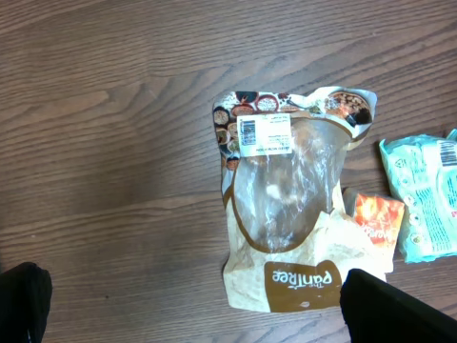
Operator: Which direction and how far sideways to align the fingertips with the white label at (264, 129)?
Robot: Right: 67 mm
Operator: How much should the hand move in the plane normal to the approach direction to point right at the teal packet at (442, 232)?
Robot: Right: 237 mm and down: 107 mm
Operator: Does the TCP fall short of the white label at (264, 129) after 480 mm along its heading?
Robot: No
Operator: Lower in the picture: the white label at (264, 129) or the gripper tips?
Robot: The gripper tips
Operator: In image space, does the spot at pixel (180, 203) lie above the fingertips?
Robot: Yes
